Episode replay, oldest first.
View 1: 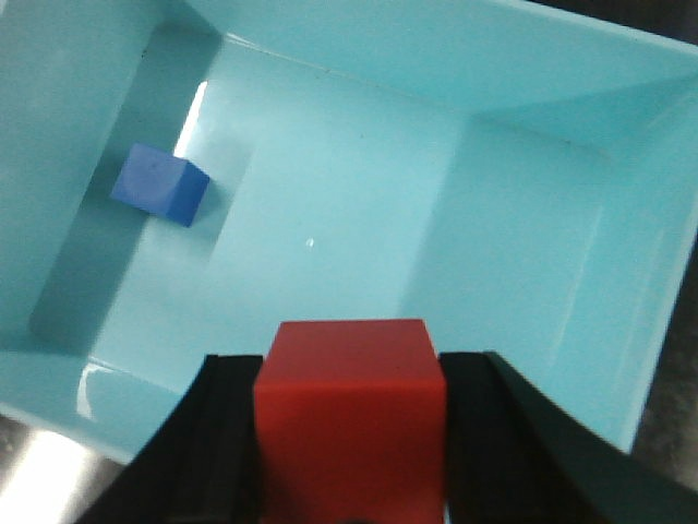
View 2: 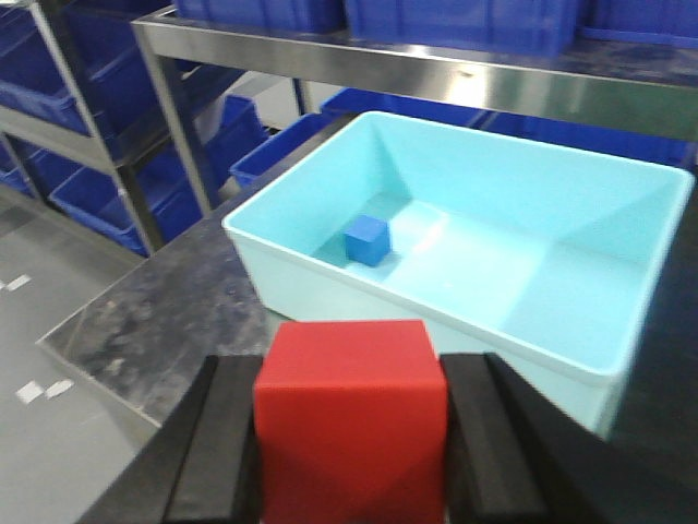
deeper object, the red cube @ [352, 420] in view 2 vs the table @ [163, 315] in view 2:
table
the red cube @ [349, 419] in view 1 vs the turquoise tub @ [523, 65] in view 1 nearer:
red cube
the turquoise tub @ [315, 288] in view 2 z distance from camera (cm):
43.6
